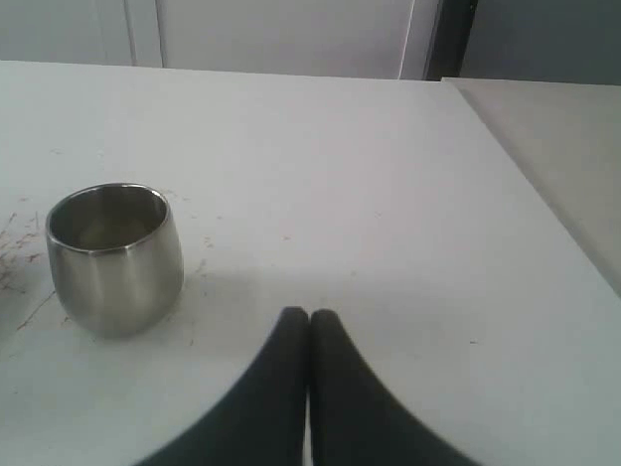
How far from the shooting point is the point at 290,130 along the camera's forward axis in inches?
21.81

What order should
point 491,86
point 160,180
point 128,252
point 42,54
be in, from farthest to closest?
point 42,54 > point 491,86 > point 160,180 > point 128,252

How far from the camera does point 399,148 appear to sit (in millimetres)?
540

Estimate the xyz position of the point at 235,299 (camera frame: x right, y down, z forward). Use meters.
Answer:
(-0.053, 0.047, 0.348)

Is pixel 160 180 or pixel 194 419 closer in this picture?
pixel 194 419

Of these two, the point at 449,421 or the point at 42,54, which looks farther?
the point at 42,54

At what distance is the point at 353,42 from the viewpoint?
3.563 ft

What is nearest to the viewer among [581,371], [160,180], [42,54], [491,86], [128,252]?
[128,252]

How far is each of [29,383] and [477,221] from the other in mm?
364

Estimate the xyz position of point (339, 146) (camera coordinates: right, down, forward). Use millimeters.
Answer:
(32, -95, 534)

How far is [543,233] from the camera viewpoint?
43.8cm

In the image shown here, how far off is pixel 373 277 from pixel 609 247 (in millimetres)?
221

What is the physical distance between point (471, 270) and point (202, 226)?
0.728ft

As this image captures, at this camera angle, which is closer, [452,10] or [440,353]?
[440,353]

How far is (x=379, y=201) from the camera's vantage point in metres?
0.46

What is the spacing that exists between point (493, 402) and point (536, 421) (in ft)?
0.08

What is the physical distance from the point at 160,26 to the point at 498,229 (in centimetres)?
84.0

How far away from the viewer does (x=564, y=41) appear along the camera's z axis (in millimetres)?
993

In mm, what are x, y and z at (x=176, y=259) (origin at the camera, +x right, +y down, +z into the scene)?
(-85, 17, 312)

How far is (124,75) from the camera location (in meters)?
0.65

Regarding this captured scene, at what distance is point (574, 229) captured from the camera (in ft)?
1.48

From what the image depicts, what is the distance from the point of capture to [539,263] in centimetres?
40.6
